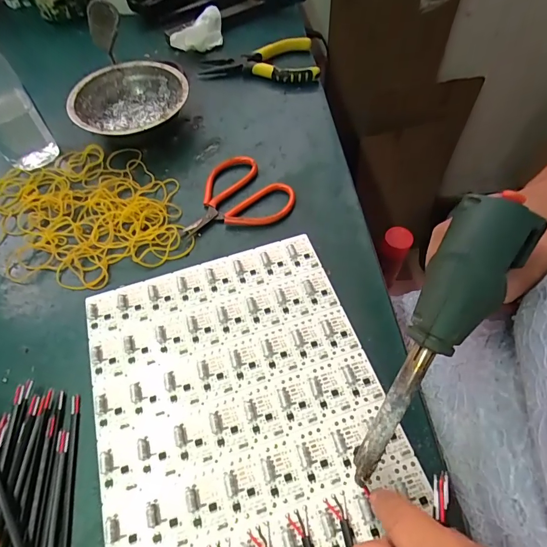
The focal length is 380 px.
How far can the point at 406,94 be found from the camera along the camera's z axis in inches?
31.17

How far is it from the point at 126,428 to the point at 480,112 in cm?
94.8

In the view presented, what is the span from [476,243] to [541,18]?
78.2 cm

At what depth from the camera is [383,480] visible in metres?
0.246

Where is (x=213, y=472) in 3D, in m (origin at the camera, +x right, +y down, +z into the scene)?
(-0.040, 0.133, 0.251)

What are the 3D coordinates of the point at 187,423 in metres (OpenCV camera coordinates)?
(-0.061, 0.107, 0.267)

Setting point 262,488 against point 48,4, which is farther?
point 48,4

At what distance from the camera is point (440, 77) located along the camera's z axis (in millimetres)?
739

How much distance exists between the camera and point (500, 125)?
2.985 feet

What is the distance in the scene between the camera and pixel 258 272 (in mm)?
332

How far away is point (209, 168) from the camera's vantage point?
0.402 meters

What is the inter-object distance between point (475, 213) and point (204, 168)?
284mm

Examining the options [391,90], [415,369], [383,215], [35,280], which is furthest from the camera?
[383,215]

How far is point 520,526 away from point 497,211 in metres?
0.176

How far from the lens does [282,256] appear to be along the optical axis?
34.1 centimetres

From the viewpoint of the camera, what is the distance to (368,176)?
95.8 centimetres

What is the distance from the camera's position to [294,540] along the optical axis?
22.9 centimetres

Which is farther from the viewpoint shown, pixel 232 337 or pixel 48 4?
pixel 48 4

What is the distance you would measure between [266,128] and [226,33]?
0.191 m

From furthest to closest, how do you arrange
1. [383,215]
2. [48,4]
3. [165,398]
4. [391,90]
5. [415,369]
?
[383,215] → [391,90] → [48,4] → [165,398] → [415,369]

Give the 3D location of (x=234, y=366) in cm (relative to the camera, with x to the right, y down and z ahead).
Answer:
(-3.0, 7.1, 28.7)

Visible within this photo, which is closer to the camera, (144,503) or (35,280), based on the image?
(144,503)

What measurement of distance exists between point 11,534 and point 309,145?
1.307 feet
